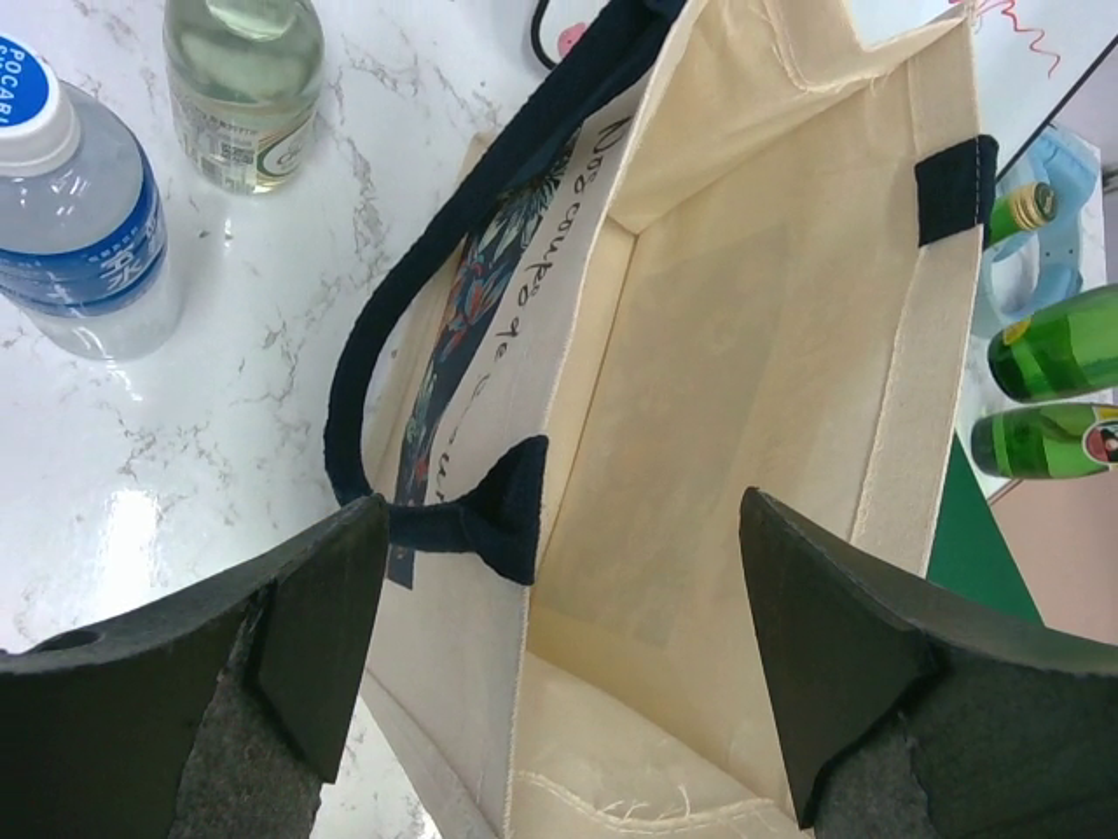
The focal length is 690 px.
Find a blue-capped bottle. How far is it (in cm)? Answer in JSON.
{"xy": [82, 235], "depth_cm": 21.0}
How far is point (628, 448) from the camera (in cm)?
41.2
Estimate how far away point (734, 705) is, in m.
0.257
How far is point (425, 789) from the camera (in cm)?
18.8
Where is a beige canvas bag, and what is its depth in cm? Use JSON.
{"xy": [731, 313], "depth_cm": 37.9}
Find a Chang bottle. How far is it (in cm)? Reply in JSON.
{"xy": [1057, 353], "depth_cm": 48.3}
